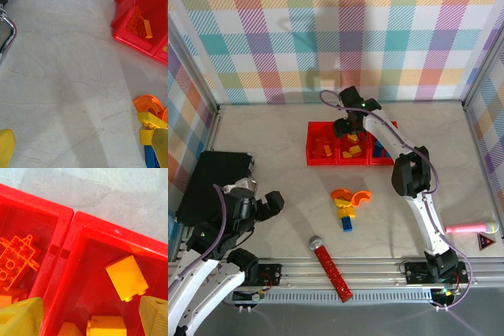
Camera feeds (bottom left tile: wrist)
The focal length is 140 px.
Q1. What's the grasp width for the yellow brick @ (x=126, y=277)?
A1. That'd be about 3.1 centimeters.

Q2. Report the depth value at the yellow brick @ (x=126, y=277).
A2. Approximately 14.4 centimeters.

